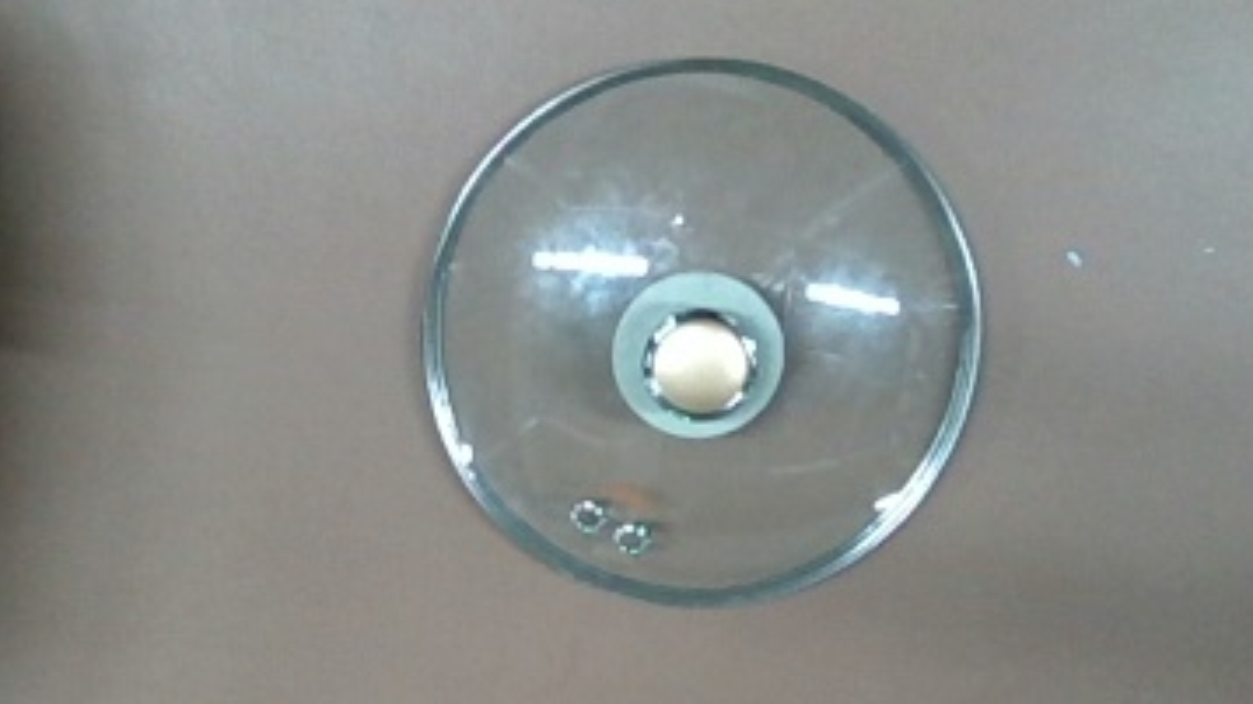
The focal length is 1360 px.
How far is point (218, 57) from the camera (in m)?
0.592
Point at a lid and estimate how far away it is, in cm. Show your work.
Pixel: (701, 306)
Endpoints: (425, 330), (978, 330)
Apparent span = 978 - 425 = 553 px
True span ≈ 24.1 cm
Depth = focal length * true span / apparent span = 1360 * 24.1 / 553 = 59.3 cm
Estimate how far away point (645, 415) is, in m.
0.565
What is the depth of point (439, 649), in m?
0.636
